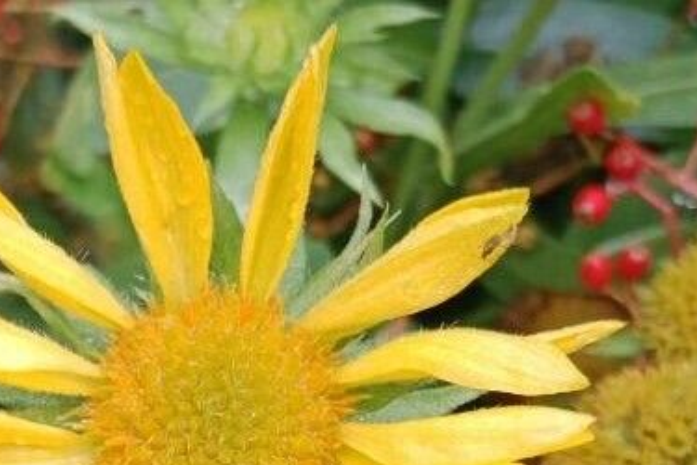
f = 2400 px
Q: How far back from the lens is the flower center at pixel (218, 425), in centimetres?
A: Around 23.3 centimetres
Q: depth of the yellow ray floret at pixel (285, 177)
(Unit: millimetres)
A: Around 223 millimetres
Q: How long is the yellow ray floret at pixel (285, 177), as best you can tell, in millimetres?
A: Around 26 millimetres
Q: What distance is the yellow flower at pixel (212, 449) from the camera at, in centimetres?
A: Around 23.3 centimetres
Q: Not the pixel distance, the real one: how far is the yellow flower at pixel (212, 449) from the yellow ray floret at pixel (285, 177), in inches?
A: Around 1.1 inches
